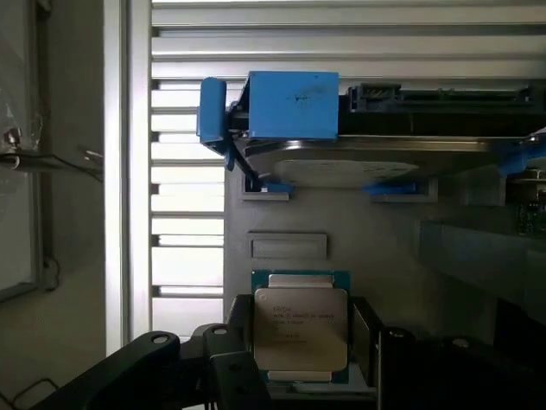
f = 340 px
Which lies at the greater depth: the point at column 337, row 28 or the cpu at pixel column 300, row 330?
The point at column 337, row 28 is the farther one.
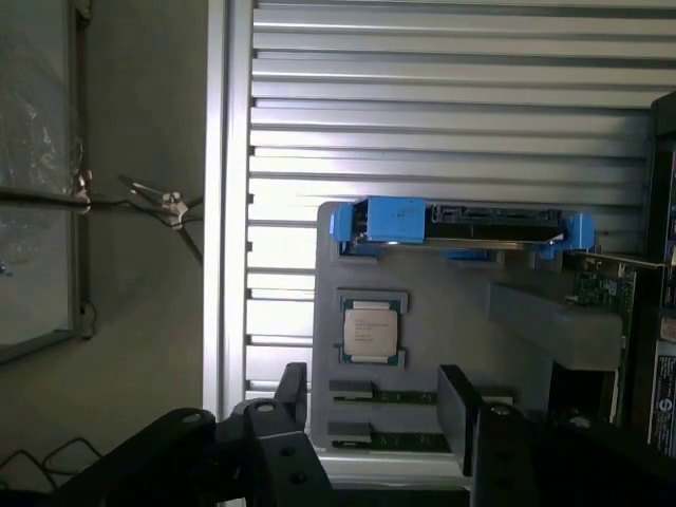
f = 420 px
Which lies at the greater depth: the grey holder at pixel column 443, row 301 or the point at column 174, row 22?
The point at column 174, row 22 is the farther one.
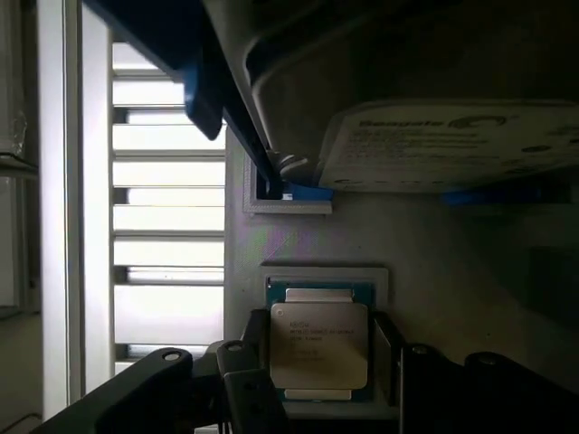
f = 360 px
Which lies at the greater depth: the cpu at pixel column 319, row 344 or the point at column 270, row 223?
The point at column 270, row 223 is the farther one.
